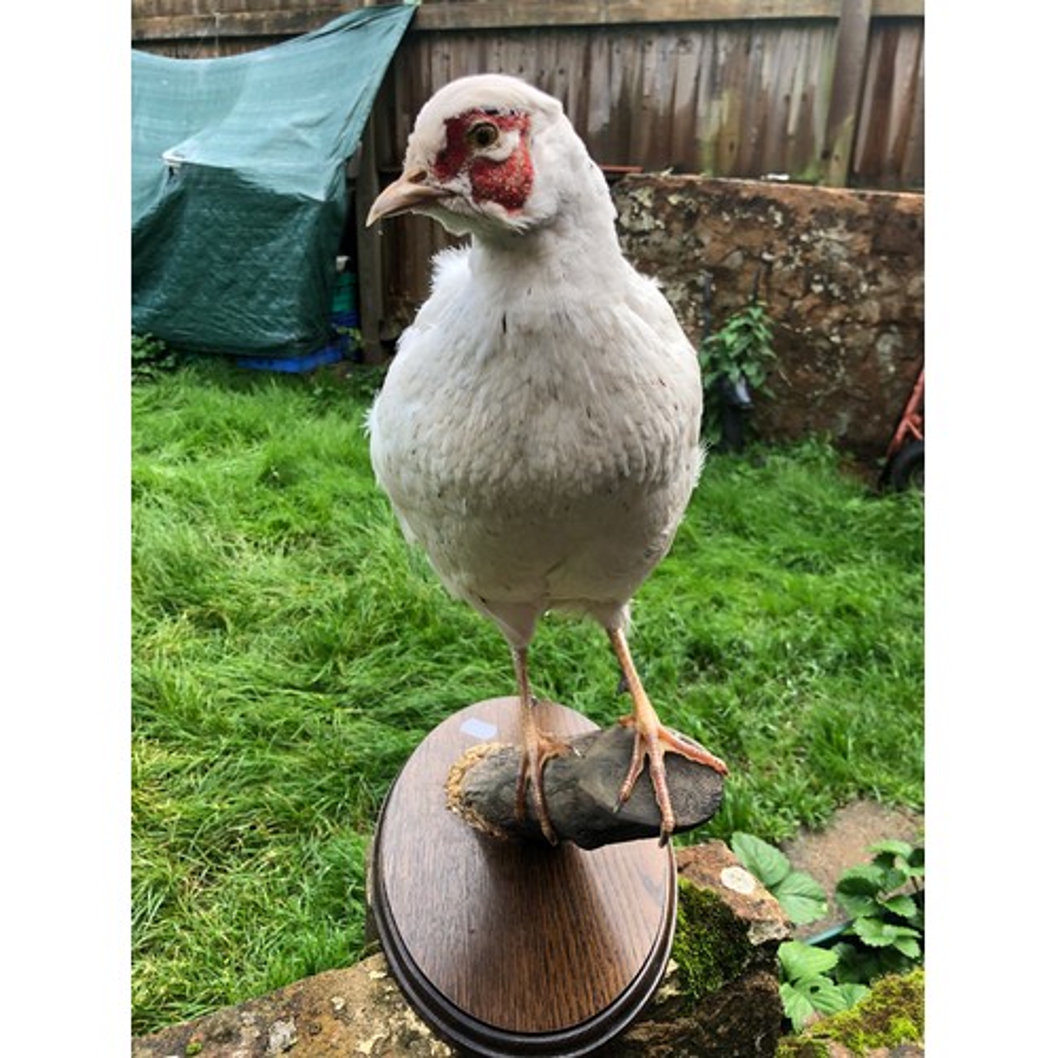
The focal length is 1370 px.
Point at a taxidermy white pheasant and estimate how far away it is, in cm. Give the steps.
Pixel: (534, 398)
Endpoints: (489, 75), (661, 836)
Apparent size = sqrt((661 - 489)**2 + (836 - 75)**2) = 780 px
Real size ~ 38.0 cm
Depth = focal length * real size / apparent size = 1370 * 38.0 / 780 = 66.7 cm
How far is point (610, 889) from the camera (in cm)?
81.3
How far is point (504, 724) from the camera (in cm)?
90.6
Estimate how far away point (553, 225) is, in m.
0.646
